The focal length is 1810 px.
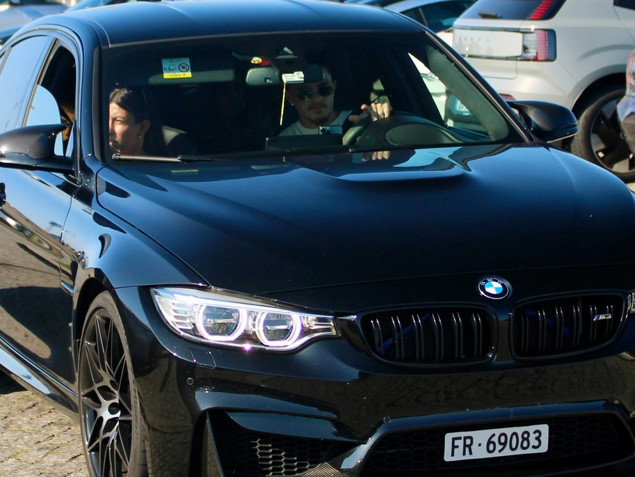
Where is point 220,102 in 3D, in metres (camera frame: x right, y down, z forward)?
(-0.33, -0.46, 6.11)

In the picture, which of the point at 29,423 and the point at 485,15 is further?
the point at 485,15

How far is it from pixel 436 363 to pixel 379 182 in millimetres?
834

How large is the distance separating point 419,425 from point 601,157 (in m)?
9.85

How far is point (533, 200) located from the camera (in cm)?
535

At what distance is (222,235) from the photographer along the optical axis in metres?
5.06

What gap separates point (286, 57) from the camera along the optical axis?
20.6 ft

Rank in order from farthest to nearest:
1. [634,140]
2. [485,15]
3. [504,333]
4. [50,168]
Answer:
[485,15] → [634,140] → [50,168] → [504,333]

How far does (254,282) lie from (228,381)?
0.90 feet

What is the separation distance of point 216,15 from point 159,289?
183 centimetres

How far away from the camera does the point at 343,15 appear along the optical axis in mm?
6613

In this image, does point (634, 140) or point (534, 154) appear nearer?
point (534, 154)

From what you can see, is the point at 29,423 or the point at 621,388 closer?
the point at 621,388

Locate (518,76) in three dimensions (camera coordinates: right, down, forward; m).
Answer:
(1.59, -1.28, 14.32)

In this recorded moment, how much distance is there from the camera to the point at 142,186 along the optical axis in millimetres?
5613

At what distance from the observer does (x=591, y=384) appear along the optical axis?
491 centimetres

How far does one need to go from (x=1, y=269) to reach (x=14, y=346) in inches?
12.2

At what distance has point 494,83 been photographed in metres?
14.6

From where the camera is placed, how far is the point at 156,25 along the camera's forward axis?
6.44 metres

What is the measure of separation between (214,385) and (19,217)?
1.77m

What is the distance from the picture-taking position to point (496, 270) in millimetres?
4890

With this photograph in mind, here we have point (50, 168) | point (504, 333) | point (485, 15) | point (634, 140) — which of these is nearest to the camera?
point (504, 333)

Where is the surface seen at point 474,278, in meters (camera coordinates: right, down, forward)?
(0.42, 0.11, 4.86)
